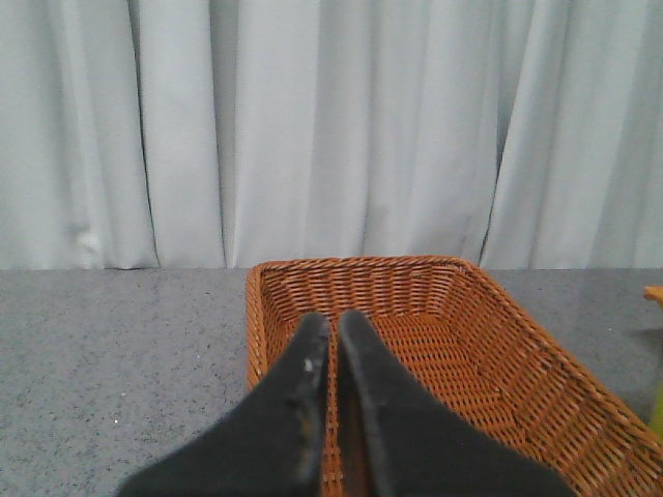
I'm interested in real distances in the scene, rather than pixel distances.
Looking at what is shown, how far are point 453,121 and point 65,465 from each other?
0.50 m

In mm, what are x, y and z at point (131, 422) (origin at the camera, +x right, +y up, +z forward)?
(-153, -148, 392)

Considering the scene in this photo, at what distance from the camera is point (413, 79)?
2.040 feet

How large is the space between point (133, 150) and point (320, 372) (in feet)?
1.84

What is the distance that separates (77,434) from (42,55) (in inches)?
15.48

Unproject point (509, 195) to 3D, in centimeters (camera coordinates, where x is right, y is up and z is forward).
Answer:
(23.0, 4.2, 66.6)

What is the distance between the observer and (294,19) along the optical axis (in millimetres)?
561

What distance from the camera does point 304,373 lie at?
82 millimetres

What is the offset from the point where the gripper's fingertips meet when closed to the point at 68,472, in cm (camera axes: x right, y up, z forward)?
(-17.6, -13.1, 22.9)

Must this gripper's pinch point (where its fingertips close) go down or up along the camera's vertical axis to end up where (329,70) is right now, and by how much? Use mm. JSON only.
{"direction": "up", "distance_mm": 214}

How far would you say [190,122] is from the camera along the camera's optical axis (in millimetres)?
578

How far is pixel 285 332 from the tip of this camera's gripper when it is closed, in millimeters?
393

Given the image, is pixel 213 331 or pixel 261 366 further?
pixel 213 331

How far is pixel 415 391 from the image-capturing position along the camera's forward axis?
76 mm

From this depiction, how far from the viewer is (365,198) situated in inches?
25.85

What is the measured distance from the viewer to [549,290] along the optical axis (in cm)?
66.0

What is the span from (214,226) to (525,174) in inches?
15.85

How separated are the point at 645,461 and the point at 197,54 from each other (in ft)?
1.74

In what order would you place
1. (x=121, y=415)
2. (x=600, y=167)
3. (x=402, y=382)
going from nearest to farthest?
1. (x=402, y=382)
2. (x=121, y=415)
3. (x=600, y=167)

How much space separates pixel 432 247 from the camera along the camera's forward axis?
0.68m

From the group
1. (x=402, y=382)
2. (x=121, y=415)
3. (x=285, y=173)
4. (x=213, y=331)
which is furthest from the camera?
(x=285, y=173)

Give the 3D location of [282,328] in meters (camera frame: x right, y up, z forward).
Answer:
(-0.049, -0.099, 0.502)

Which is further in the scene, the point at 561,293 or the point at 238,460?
the point at 561,293

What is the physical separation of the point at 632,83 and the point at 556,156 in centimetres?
12.2

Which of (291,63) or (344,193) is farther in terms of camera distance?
(344,193)

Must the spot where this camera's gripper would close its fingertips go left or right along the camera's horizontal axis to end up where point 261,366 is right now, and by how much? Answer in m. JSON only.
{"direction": "left", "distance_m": 0.049}

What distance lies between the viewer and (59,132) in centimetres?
57.7
